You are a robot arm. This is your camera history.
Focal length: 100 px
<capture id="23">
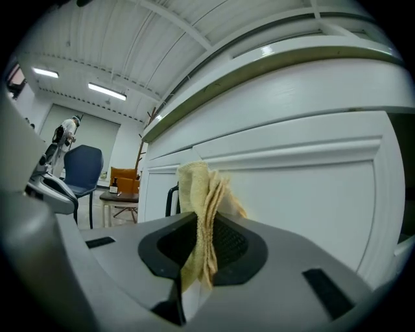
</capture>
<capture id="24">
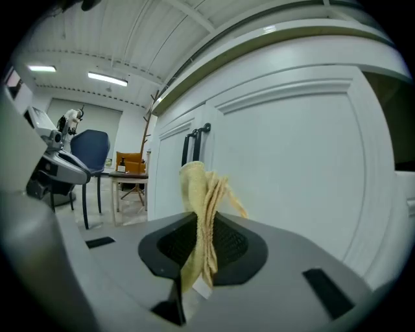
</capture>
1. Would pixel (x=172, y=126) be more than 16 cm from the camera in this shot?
yes
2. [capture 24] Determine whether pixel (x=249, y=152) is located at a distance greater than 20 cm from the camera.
no
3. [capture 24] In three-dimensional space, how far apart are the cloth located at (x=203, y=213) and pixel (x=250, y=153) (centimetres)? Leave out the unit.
9.5
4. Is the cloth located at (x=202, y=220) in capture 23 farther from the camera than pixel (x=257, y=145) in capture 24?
no
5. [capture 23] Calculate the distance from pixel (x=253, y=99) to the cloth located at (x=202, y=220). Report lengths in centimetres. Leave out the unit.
16.4
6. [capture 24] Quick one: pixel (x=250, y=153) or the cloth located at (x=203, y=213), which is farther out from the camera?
pixel (x=250, y=153)
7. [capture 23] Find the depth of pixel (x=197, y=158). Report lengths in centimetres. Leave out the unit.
16.6
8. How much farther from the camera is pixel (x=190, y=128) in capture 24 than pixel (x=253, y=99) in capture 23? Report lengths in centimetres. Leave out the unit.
11.3
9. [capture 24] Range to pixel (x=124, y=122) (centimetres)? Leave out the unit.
303.2
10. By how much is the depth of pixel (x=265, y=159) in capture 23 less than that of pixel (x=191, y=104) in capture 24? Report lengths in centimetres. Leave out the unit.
14.1
